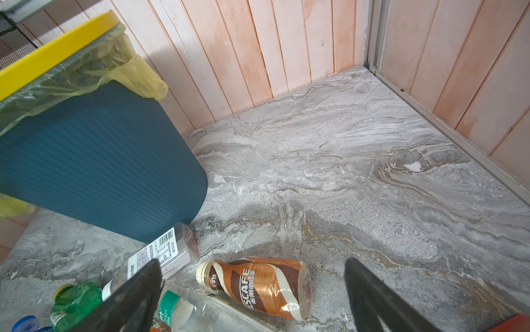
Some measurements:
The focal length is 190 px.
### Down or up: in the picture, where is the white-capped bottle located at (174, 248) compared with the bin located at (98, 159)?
down

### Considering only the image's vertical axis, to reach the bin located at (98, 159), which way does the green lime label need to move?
up

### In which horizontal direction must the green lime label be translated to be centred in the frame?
right

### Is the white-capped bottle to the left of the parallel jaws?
yes

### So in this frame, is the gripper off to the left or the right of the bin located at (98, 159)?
right

